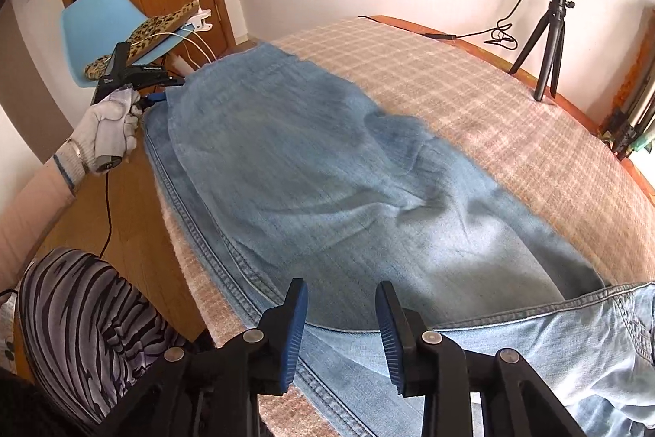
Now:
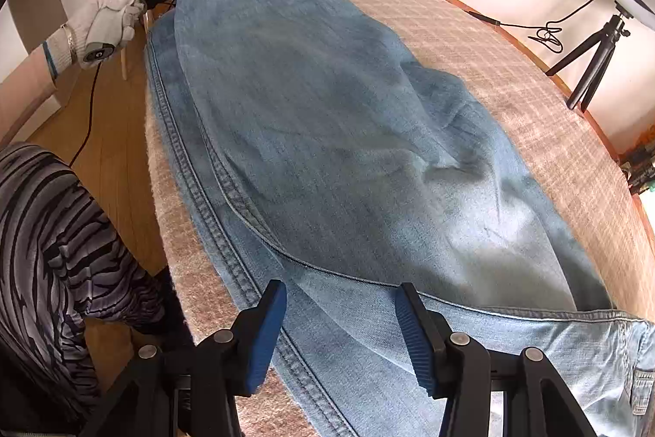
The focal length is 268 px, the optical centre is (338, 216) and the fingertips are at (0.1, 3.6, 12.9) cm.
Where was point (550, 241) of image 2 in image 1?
[527, 244]
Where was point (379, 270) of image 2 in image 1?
[371, 305]
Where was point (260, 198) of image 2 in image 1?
[269, 267]
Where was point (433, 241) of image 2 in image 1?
[409, 273]
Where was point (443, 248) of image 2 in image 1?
[420, 277]
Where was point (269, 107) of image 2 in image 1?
[261, 188]
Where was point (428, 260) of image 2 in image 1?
[409, 289]
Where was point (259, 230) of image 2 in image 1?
[269, 296]
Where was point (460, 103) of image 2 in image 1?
[419, 145]
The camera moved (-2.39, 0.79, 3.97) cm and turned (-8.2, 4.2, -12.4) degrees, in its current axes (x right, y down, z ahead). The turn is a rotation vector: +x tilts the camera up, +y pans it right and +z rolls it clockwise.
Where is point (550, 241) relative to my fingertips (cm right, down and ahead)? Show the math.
Same point in image 1: (527, 244)
Lens distortion: too large to triangulate
Depth by eye ~ 15.8 cm
Right of the camera ~ 16.4 cm
Down from the camera ~ 2.0 cm
Offset = (right, down, depth) - fingertips = (16.4, 2.0, 15.8) - (0.1, 3.6, 12.9) = (16.3, -1.6, 2.9) cm
Between the fingers? no
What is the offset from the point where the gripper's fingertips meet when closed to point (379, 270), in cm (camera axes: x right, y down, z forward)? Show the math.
Same point in image 1: (371, 305)
Lens distortion: small
Corrected for the turn = (371, 305) rotated by (8.2, -4.2, 12.4) degrees = (335, 267)
Parallax in x = 335 - 379 = -44 px
Pixels from centre = 335 - 338 = -3 px
Depth = (focal length * move right - pixels from centre * move ahead) / parallax = (268 * (-2.39) - (-3) * 3.97) / (-44) = (-640.52 - (-11.91)) / (-44) = -628.61 / (-44) = 14.3 cm
Right of the camera = (x - centre x) * depth / focal length = (379 - 338) * 14.3 / 268 = 2.2 cm
Down from the camera = (y - centre y) * depth / focal length = (270 - 216) * 14.3 / 268 = 2.9 cm
Offset = (right, down, depth) - fingertips = (2.2, 2.9, 14.3) - (0.1, 3.6, 12.9) = (2.1, -0.7, 1.4) cm
Between the fingers? no
